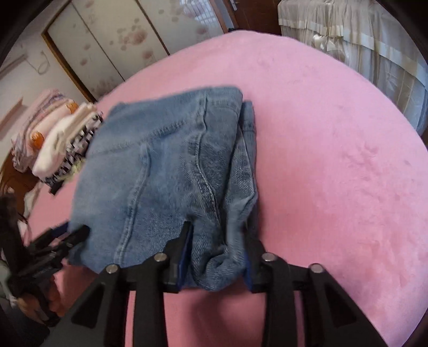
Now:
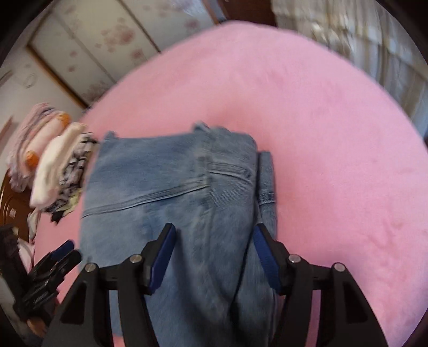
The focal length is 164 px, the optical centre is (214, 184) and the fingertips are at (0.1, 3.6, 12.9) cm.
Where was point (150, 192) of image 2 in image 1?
[155, 129]
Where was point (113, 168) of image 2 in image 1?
[122, 119]
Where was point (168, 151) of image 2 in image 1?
[173, 103]
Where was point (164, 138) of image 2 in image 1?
[171, 97]
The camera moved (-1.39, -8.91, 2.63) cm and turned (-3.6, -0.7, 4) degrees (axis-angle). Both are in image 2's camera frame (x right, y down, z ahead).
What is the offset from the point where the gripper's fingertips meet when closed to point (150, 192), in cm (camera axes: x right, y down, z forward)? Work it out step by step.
In image 1: (155, 129)
Lens distortion: too large to triangulate
Estimated depth ~ 16.9 cm
Right of the camera ~ -7.0 cm
Down from the camera ~ 0.9 cm
Offset = (right, down, depth) - fingertips = (-7.0, 0.9, 16.9) - (0.1, 3.6, 12.9) = (-7.1, -2.7, 4.0) cm
Between the fingers? no
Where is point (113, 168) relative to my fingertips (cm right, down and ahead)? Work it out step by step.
In image 1: (122, 119)
Lens distortion: too large to triangulate
Estimated depth ~ 20.6 cm
Right of the camera ~ -14.9 cm
Down from the camera ~ -2.3 cm
Offset = (right, down, depth) - fingertips = (-14.9, -2.3, 20.6) - (0.1, 3.6, 12.9) = (-15.0, -5.9, 7.7) cm
Between the fingers? no
